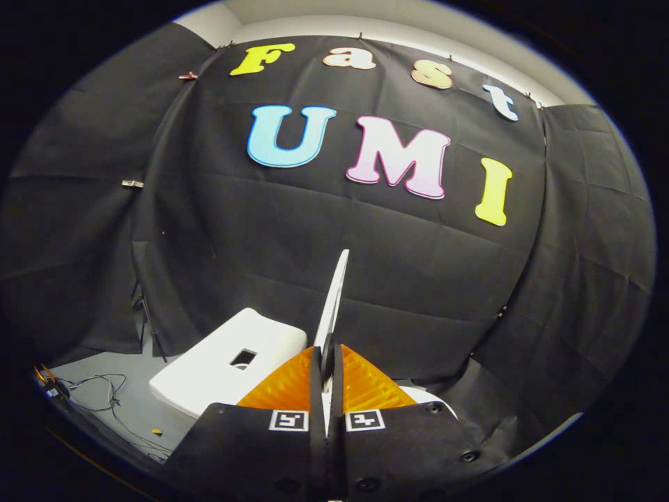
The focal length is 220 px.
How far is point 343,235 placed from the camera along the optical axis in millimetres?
840

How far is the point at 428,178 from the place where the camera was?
2.470 ft

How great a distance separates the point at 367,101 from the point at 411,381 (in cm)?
167.4

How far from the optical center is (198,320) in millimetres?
1017

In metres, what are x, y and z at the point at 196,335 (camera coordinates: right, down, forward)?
(-0.808, 0.568, 1.044)

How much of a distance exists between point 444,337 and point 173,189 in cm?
152.7

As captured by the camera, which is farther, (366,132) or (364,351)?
(364,351)

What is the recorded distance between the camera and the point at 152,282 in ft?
2.827

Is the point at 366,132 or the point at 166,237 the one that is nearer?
the point at 366,132

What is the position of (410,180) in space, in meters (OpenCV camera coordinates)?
(0.284, -0.299, 0.763)

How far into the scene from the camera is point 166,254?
89.4cm

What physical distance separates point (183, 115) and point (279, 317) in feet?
4.218

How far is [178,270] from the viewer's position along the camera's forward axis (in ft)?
3.070

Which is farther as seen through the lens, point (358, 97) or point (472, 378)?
point (472, 378)

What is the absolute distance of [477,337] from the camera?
0.891 m

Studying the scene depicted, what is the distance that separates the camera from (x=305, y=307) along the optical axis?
94.1cm

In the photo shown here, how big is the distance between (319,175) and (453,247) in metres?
0.607
